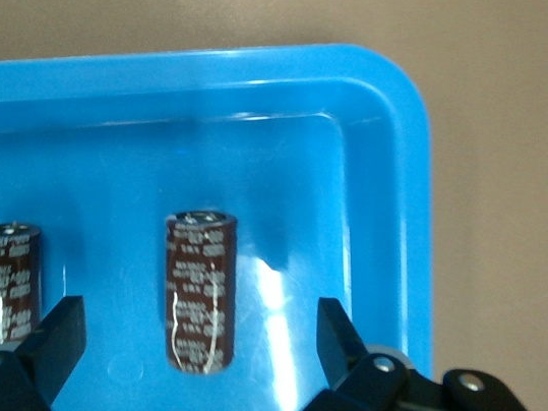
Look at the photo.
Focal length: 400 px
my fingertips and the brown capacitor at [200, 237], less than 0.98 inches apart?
no
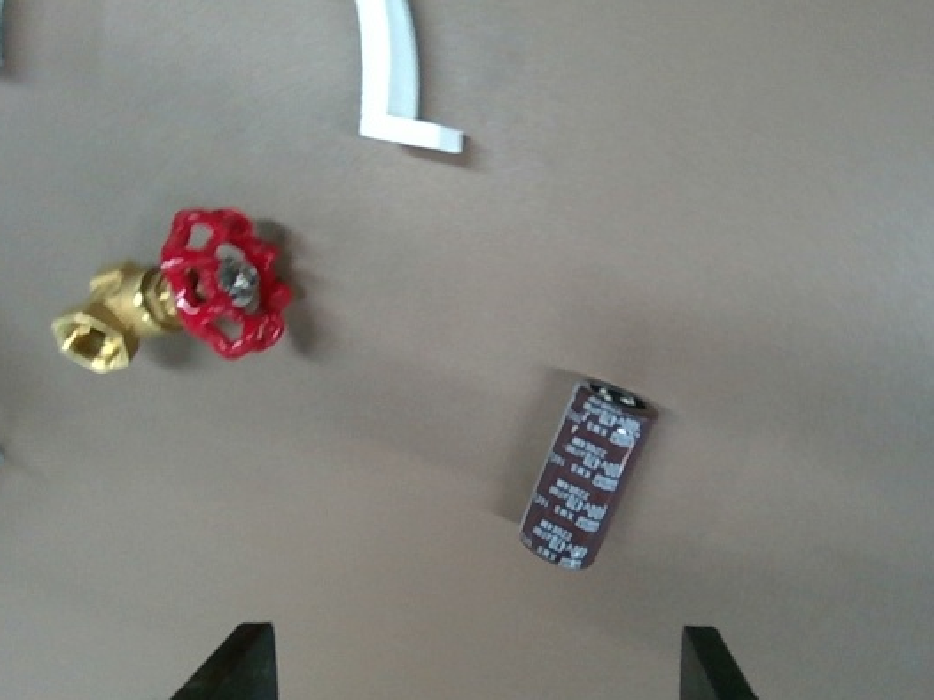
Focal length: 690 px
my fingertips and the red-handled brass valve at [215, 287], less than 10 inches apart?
yes
